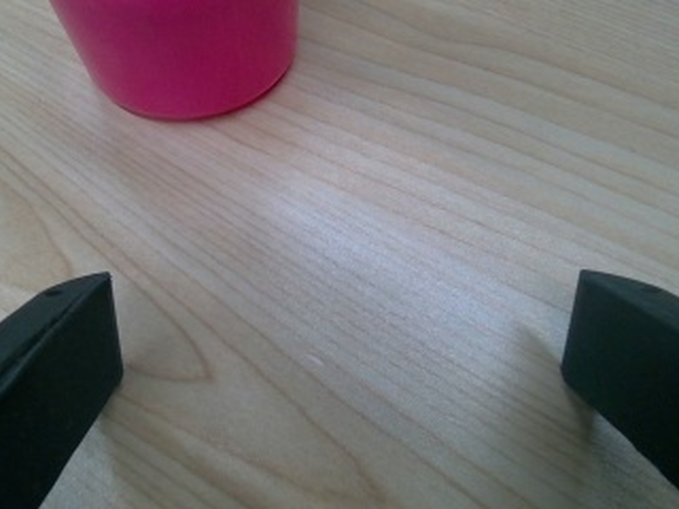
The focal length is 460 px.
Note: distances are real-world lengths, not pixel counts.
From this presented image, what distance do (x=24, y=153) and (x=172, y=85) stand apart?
0.046 m

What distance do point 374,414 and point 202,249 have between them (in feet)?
0.176

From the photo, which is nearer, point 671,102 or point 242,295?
point 242,295

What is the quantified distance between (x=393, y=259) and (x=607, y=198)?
0.058 m

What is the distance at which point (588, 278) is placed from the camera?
8.3 centimetres

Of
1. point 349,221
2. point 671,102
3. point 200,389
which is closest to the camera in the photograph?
point 200,389

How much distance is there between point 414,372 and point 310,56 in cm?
9.7

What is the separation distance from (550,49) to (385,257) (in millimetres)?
91

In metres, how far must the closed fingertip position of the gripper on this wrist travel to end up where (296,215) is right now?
0.020

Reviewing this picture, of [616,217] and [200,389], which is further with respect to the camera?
[616,217]

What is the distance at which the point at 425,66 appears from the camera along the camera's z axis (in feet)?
0.460

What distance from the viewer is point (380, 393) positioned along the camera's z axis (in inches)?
3.78

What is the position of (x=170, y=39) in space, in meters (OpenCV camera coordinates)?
(-0.038, -0.048, 0.099)

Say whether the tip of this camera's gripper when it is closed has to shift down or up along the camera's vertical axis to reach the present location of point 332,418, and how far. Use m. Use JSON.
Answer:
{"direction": "down", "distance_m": 0.025}

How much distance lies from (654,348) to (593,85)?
9.8 centimetres

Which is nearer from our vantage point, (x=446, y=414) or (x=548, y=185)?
(x=446, y=414)

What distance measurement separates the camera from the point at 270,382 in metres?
0.095

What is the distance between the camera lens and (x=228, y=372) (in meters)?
0.095

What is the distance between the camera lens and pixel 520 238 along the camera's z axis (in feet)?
0.378

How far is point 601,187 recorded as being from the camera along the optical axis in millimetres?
124

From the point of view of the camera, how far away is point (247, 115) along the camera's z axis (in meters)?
0.127

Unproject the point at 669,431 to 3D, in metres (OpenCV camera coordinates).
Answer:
(0.046, 0.025, 0.070)

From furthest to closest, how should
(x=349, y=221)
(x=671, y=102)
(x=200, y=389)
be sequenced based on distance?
(x=671, y=102)
(x=349, y=221)
(x=200, y=389)

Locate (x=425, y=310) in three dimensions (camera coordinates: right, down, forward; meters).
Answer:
(0.019, 0.013, 0.105)

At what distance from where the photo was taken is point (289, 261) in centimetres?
10.8

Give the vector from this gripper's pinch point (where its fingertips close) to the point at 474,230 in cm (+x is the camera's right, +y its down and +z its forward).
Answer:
(3.5, -1.5, 0.3)

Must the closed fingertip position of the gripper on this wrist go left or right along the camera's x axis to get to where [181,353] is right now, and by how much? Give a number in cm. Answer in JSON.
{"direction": "left", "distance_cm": 3.1}
